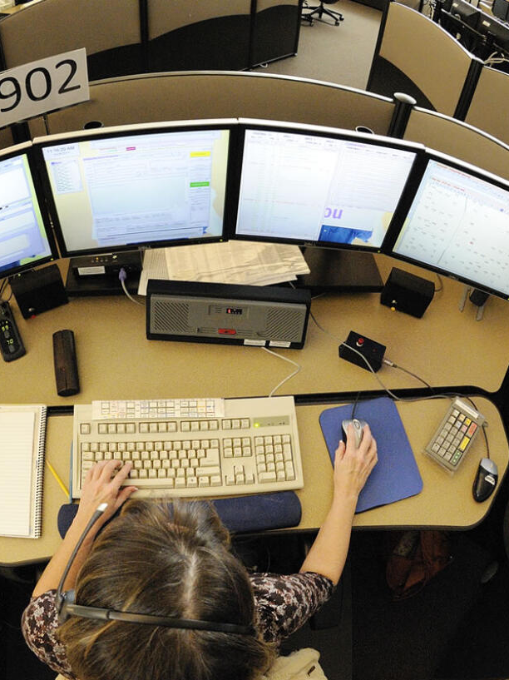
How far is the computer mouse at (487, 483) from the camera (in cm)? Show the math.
Edges: (491, 459), (479, 503)
Real size ≈ 10.7 cm
Apparent size = √((491 − 479)² + (503 − 459)²) = 46 px
Focal length ≈ 620 px
Distance = focal length × real size / apparent size = 620 × 10.7 / 46 = 144.2 cm
